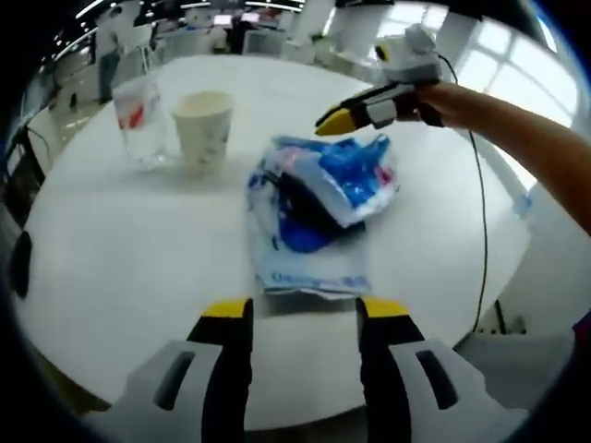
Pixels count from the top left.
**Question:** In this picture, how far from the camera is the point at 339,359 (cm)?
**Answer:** Close to 13 centimeters.

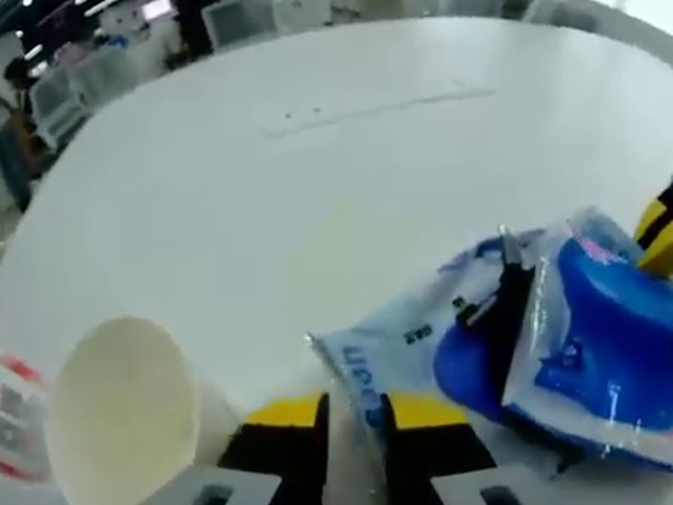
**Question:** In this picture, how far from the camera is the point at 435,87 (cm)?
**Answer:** Close to 36 centimeters.

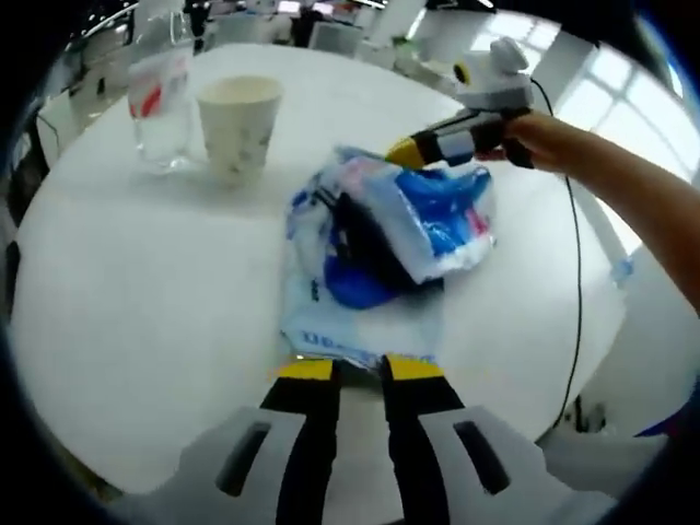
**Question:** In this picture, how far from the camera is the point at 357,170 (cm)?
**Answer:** Close to 14 centimeters.

